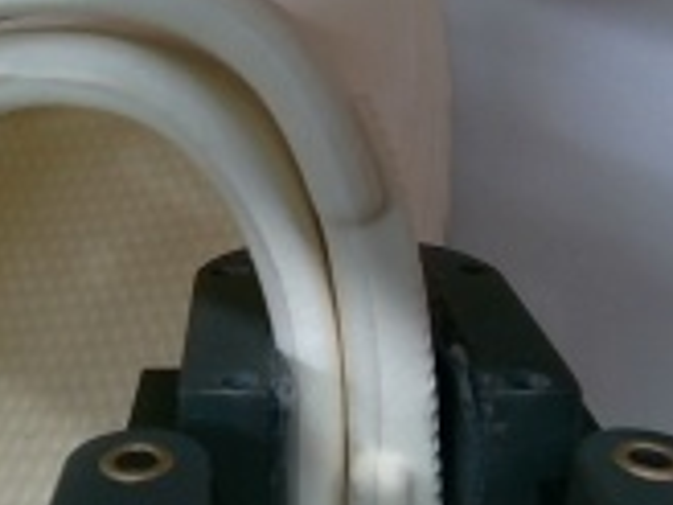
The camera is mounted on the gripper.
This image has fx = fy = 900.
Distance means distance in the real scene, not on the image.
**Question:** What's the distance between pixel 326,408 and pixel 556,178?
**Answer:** The distance is about 116 millimetres.

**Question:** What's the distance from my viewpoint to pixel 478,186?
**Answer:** 185 millimetres or so.

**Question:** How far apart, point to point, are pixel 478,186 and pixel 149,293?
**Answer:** Around 70 millimetres.

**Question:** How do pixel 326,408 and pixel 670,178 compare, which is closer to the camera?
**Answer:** Going with pixel 326,408.

